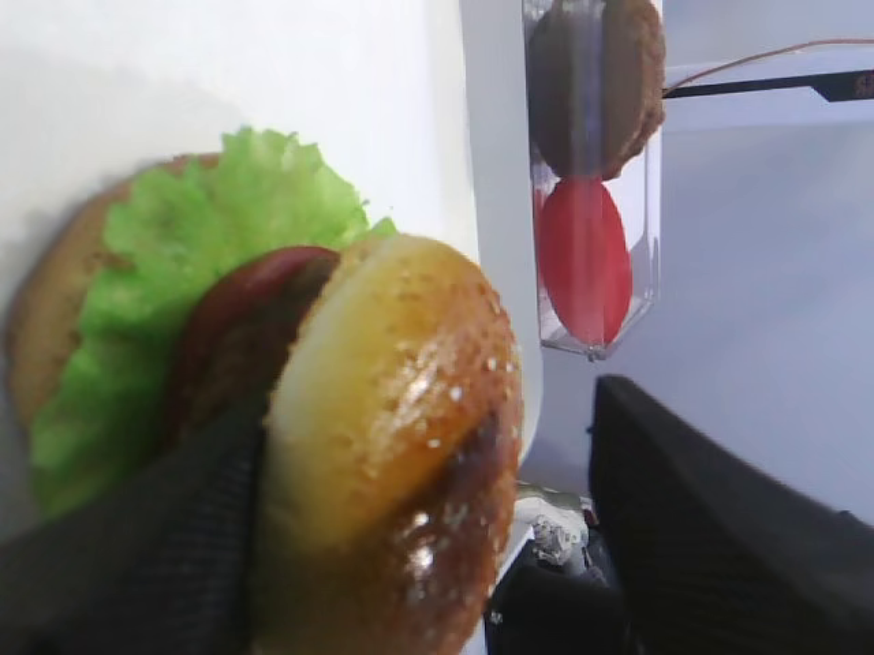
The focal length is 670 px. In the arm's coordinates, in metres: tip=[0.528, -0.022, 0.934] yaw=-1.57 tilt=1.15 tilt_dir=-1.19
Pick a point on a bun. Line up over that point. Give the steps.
Bun: pixel (396, 437)
Where the gripper would land: (444, 450)
Offset right in the picture ≈ -0.026 m
Offset up in the picture ≈ 0.008 m
Picture right, in the arm's axes = (cos(yaw), sin(yaw)) = (cos(-1.57), sin(-1.57)) = (0.001, -1.000)
Picture up, in the arm's axes = (-sin(yaw), cos(yaw)) = (1.000, 0.001)
Move = offset right × picture right + offset up × picture up = -0.026 × (0.001, -1.000) + 0.008 × (1.000, 0.001) = (0.008, 0.026) m
Goal = tip + move = (0.528, -0.022) + (0.008, 0.026) = (0.536, 0.004) m
Distance to move = √(0.008² + 0.026²) = 0.027 m
Lined up before the move (within 0.02 m)? 0.027 ≥ 0.02, so no
